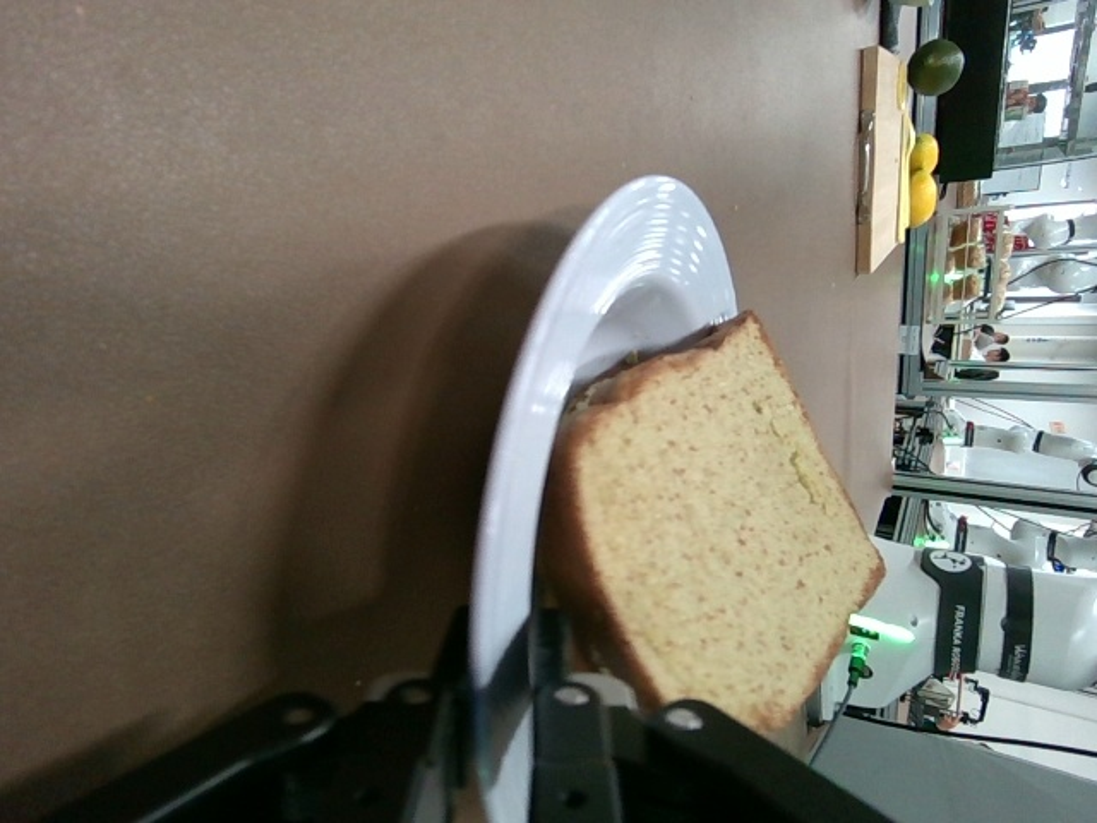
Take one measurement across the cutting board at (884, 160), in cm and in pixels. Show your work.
Physical size ≈ 23.2 cm
Endpoints: (882, 262), (887, 52)
Size in pixels = √((887 - 882)² + (262 - 52)²) = 210 px
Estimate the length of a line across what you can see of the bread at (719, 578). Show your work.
Physical size ≈ 10.7 cm
Endpoints: (616, 376), (790, 718)
Size in pixels = √((790 - 616)² + (718 - 376)²) = 384 px
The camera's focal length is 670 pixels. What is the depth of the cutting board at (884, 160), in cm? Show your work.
Distance from the camera = focal length · physical size / size in pixels = 670 · 23.2 / 210 = 74.0 cm
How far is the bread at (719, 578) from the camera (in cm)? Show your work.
Distance from the camera = focal length · physical size / size in pixels = 670 · 10.7 / 384 = 18.7 cm
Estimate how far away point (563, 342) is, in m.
0.139
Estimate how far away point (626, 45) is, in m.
0.256
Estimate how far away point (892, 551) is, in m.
0.696
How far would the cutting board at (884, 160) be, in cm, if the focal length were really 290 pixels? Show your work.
Distance from the camera = focal length · physical size / size in pixels = 290 · 23.2 / 210 = 32.0 cm
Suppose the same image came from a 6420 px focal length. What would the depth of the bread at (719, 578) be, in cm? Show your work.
Distance from the camera = focal length · physical size / size in pixels = 6420 · 10.7 / 384 = 178.9 cm
